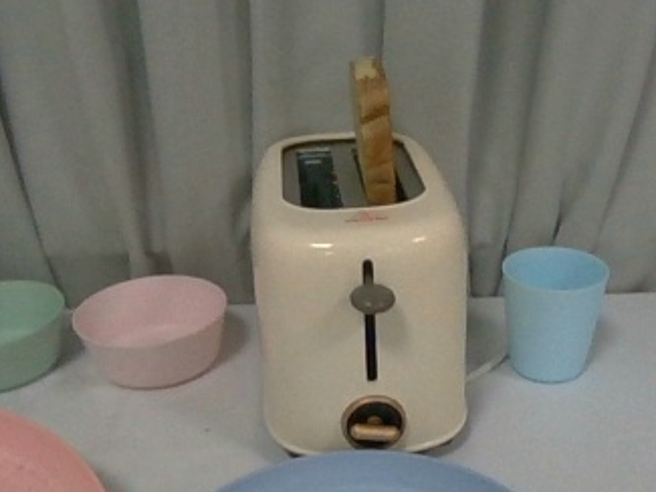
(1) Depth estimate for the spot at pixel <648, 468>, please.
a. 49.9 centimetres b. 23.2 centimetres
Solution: a.
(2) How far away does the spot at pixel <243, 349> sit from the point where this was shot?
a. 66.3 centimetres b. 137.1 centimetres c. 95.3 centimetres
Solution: a.
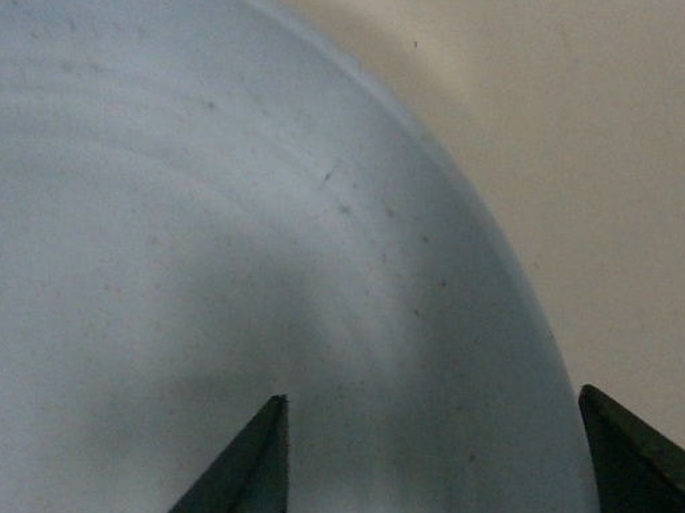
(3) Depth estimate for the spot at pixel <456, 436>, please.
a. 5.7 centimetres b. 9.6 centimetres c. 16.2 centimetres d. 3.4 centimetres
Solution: b.
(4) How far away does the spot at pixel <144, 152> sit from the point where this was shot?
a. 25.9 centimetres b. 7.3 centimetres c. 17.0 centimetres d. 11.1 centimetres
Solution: d.
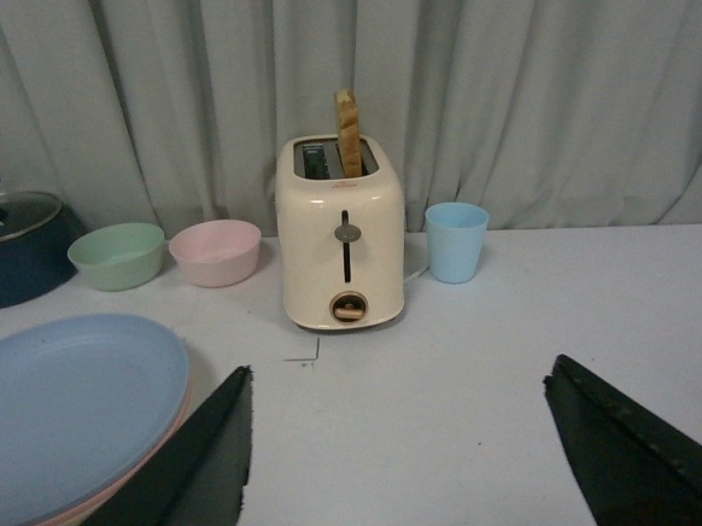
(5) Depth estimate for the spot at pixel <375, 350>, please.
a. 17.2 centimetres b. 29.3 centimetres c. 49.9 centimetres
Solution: c.
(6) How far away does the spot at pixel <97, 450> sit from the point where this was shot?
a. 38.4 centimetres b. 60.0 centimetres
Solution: a.
